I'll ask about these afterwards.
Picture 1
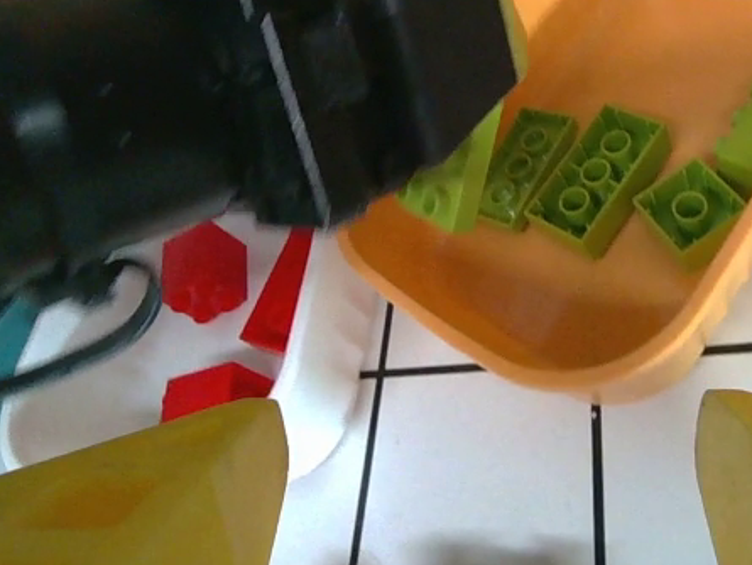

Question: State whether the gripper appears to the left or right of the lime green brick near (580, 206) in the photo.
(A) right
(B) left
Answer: B

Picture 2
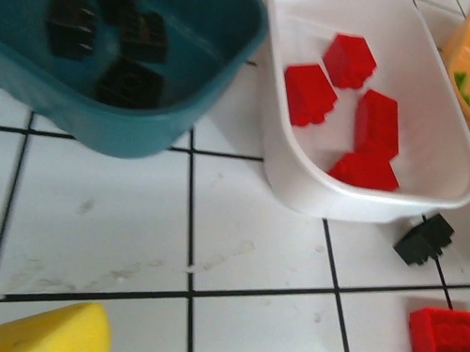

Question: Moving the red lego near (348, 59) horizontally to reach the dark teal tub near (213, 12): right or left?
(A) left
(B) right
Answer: A

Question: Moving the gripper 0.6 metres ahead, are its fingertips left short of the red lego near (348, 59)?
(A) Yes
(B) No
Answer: B

